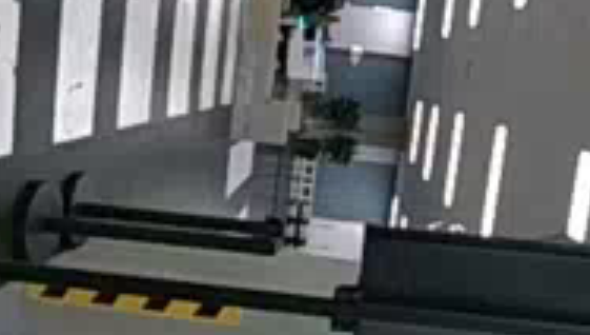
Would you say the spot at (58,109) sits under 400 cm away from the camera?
yes

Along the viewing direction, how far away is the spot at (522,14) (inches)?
approximately 252.1 in

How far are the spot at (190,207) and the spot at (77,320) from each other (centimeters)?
approximately 279.5 cm

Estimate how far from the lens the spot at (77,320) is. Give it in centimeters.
approximately 252.5 cm

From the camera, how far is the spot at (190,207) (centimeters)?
approximately 530.8 cm

